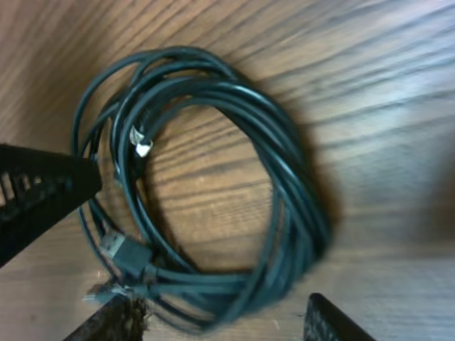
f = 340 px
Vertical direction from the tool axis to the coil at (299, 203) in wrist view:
Up
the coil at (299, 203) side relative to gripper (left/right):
Right
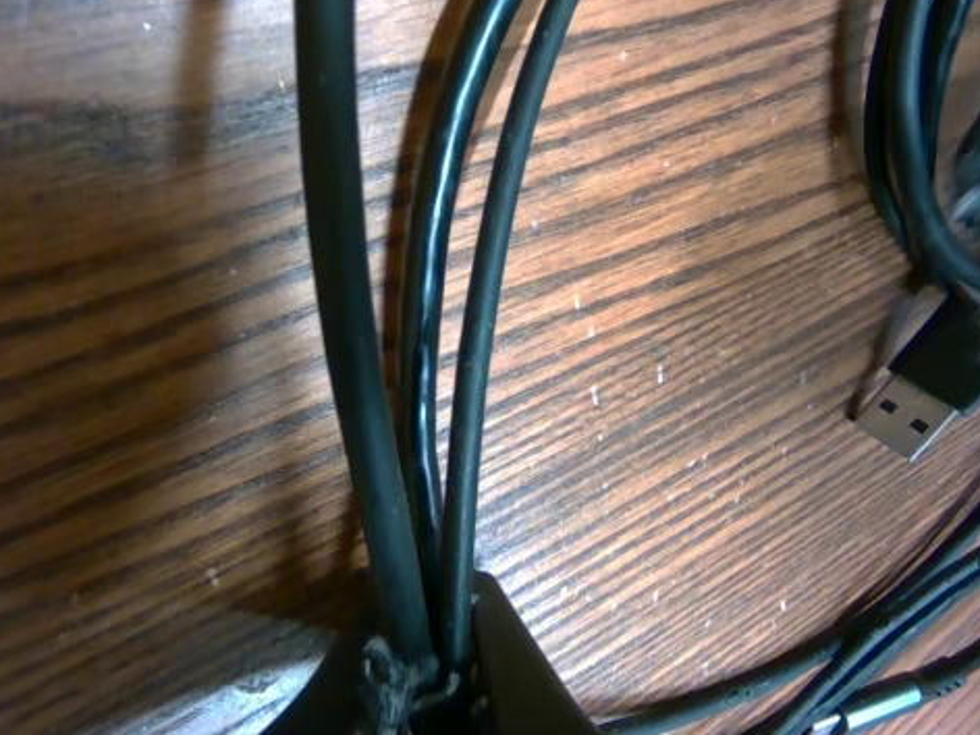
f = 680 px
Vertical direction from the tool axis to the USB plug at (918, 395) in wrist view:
Up
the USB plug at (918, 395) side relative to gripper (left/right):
Right
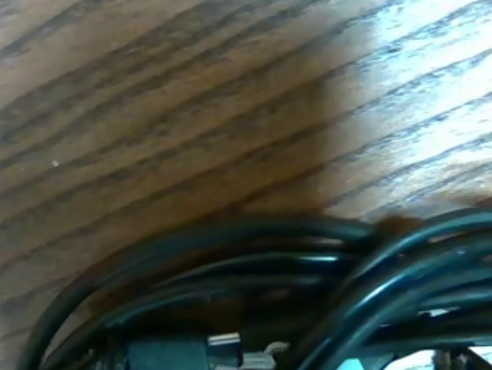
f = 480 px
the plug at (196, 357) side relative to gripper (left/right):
Left
